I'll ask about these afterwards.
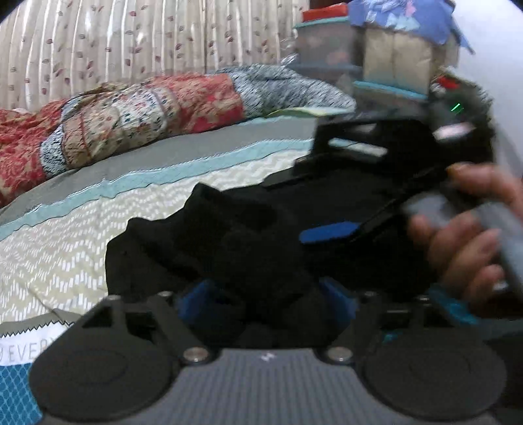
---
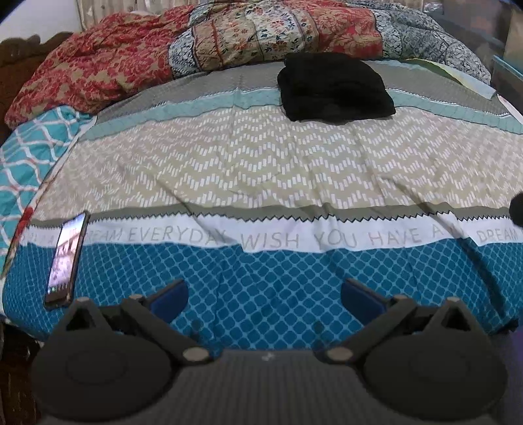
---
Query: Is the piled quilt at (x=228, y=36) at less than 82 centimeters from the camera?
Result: Yep.
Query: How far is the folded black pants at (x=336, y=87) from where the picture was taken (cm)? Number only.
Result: 34.9
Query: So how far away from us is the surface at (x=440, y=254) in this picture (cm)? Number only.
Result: 20.7
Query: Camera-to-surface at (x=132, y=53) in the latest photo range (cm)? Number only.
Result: 57.3
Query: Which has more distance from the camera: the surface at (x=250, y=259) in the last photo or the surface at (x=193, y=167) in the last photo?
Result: surface at (x=193, y=167) in the last photo
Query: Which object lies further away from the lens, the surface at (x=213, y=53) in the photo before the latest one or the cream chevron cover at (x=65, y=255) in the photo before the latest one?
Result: surface at (x=213, y=53) in the photo before the latest one
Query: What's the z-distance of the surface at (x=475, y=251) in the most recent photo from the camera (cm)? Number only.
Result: 19.3
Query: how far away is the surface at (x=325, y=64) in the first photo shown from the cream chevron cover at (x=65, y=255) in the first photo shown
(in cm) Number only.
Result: 131.8
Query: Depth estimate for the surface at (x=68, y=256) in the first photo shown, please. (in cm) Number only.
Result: 22.4
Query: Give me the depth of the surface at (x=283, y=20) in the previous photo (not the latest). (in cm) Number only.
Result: 107.1
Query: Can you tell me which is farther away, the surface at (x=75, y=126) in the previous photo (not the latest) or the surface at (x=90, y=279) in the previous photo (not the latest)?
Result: surface at (x=75, y=126) in the previous photo (not the latest)
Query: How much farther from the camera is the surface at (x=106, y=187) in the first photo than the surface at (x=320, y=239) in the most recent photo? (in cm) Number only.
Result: 14.4
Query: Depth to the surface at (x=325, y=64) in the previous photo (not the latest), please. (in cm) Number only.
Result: 104.2
